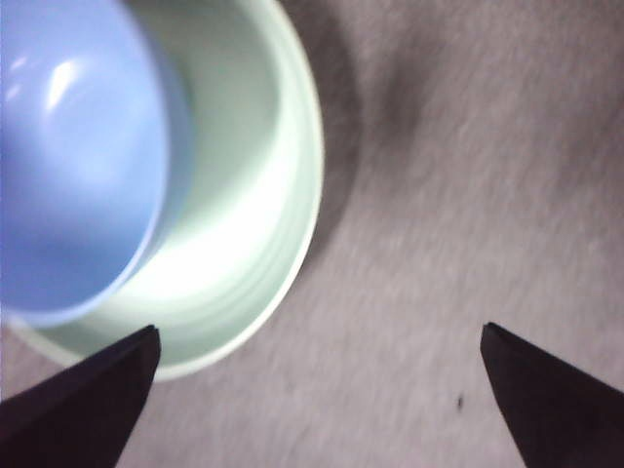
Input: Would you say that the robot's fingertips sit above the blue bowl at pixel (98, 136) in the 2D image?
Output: No.
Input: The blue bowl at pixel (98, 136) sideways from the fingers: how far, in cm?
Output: About 11.1 cm left.
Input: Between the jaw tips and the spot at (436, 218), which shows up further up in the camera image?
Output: In the camera image, the spot at (436, 218) appears further up.
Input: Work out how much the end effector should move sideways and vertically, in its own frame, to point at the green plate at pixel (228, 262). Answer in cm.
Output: Move 4.6 cm left and 2.1 cm down.
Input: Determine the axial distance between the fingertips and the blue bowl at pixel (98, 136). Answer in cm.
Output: Approximately 12.0 cm.
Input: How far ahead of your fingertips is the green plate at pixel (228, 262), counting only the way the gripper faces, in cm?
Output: Close to 9.4 cm.
